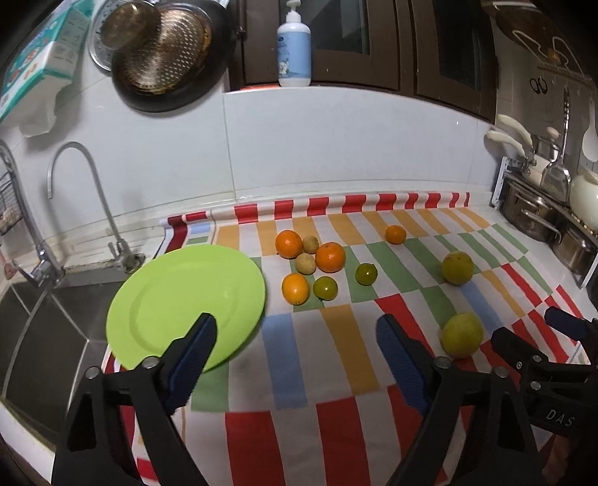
Considering only horizontal position, should the green plate @ <179, 299> be moved right or left to be centred in the frame?
A: right
B: left
Answer: A
Does the small green fruit @ <325, 288> measure more than 5.6cm in width?
A: No
B: Yes
Answer: A
With the striped cloth @ <336, 374> as the fixed target, is the small green fruit @ <325, 288> moved down or up in the image?
A: up
B: down
Answer: B
In the image, to move the striped cloth @ <336, 374> to the green plate @ <179, 299>, is the direction down or up?
A: down
B: up
Answer: B
Toward the green plate @ <179, 299>: must the small green fruit @ <325, 288> shift left or right in the frame?
A: right
B: left
Answer: B
Find the green plate @ <179, 299> in the image. Is the striped cloth @ <336, 374> to the right or left of it?
A: left
B: right
Answer: B
